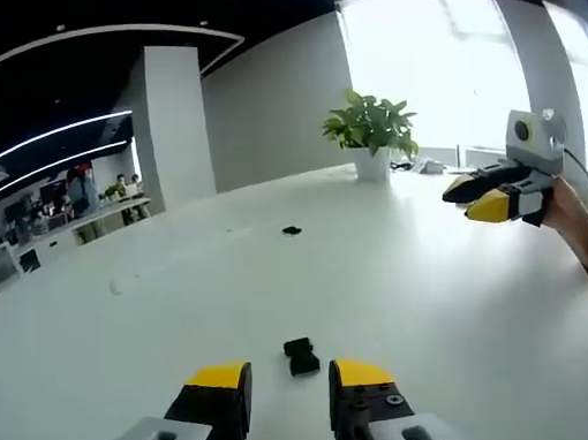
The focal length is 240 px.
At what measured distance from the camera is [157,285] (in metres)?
0.276

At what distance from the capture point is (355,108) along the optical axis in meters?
0.827

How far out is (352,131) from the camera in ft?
2.744

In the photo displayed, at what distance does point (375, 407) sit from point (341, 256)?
245mm

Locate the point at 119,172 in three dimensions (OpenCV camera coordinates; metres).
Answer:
(-3.738, -1.166, 4.296)

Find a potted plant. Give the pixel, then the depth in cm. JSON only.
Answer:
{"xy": [371, 127], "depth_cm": 79.8}

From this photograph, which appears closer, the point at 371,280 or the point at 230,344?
the point at 230,344

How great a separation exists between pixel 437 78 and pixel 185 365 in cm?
247.7

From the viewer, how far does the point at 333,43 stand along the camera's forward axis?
88.60 inches

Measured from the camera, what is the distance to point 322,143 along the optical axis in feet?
9.023

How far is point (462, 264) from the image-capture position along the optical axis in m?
0.245

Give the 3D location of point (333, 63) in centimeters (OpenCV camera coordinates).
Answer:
(46.0, -177.2, 234.5)

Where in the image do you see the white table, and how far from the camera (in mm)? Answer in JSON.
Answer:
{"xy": [444, 317], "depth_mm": 168}

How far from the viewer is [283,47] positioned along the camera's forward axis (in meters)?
2.660

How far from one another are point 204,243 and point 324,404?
349mm

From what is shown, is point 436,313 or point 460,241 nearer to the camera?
point 436,313

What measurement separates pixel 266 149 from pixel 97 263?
3071 mm

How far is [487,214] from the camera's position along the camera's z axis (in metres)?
0.175

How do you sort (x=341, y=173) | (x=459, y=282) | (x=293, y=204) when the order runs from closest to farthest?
(x=459, y=282) < (x=293, y=204) < (x=341, y=173)
